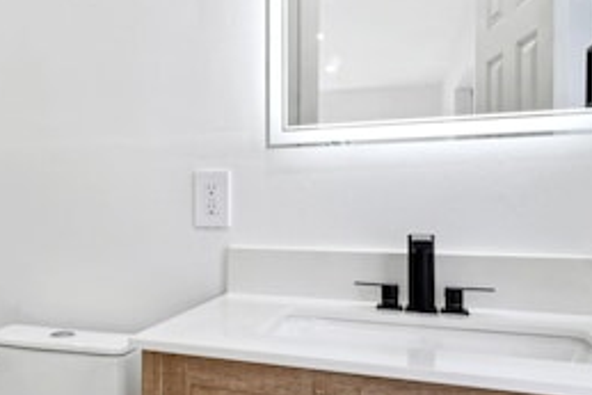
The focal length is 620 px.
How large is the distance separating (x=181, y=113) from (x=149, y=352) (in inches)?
26.6

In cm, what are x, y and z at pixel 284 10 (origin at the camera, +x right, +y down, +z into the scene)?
(-4, -42, 144)

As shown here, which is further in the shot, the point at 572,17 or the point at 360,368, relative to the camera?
the point at 572,17

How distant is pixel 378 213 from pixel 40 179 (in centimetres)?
85

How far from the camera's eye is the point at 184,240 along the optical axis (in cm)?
147

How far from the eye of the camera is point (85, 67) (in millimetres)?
1518

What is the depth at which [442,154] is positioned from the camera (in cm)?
139

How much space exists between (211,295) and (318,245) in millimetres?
276

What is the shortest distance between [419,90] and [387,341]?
0.53 m

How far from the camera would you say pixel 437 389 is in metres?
0.89

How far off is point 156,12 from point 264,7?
0.26m

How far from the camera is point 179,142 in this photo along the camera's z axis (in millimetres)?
1473

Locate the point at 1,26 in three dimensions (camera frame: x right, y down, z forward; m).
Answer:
(-0.80, -0.47, 1.56)

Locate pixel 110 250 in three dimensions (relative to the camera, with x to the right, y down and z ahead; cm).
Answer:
(-47, 13, 150)

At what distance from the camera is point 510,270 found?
1340 mm

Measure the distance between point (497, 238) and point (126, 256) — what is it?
0.80 metres

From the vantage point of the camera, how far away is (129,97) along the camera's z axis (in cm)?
149

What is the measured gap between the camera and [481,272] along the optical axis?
1349 mm

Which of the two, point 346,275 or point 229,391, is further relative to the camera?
point 346,275

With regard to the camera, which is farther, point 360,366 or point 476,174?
point 476,174

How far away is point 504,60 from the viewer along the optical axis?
4.59 ft
